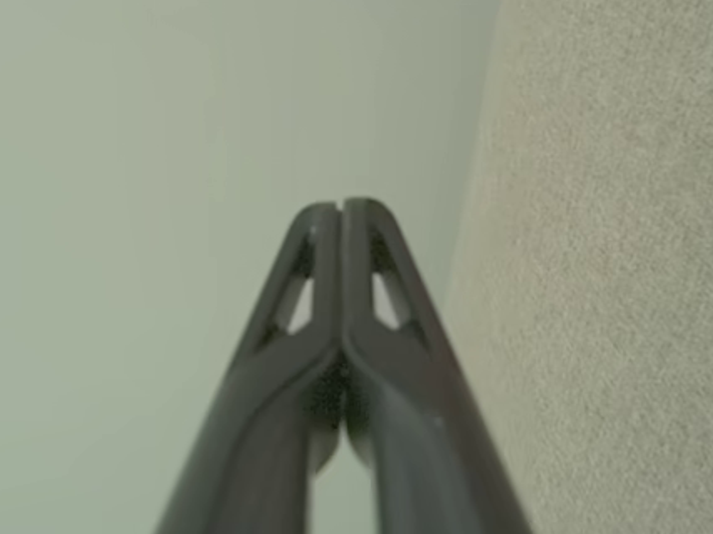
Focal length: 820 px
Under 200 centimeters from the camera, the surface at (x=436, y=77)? yes
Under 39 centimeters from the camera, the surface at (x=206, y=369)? no
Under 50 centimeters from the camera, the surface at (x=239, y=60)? no
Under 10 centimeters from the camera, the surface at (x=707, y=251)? no
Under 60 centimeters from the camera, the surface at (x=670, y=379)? yes
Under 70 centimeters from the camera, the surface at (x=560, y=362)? yes
